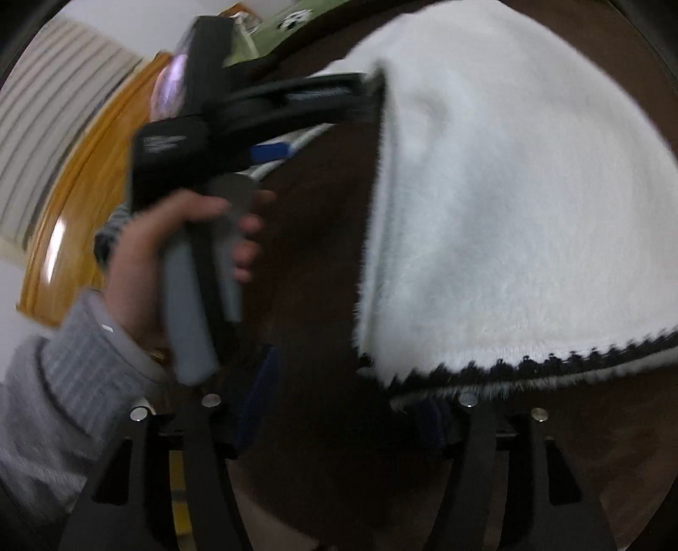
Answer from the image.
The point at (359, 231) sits 0.21 m from the camera.
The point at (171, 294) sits 0.12 m from the camera.
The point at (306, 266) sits 0.23 m from the camera.
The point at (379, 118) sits 0.24 m from the camera.
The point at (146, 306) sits 0.11 m from the camera.
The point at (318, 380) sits 0.19 m from the camera.
